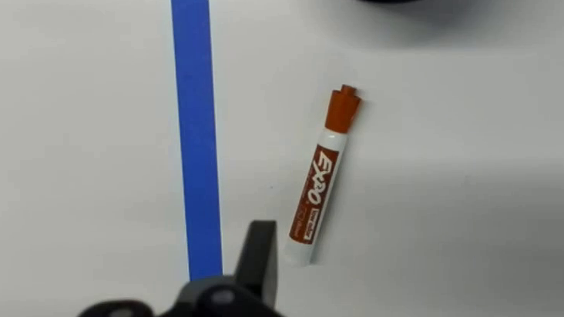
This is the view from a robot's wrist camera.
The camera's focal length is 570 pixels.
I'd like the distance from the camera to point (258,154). 364 mm.
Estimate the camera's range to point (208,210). 378 mm.
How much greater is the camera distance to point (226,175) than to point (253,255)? 235 mm.
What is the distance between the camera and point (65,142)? 381 mm.
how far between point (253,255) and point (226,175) 237 mm.
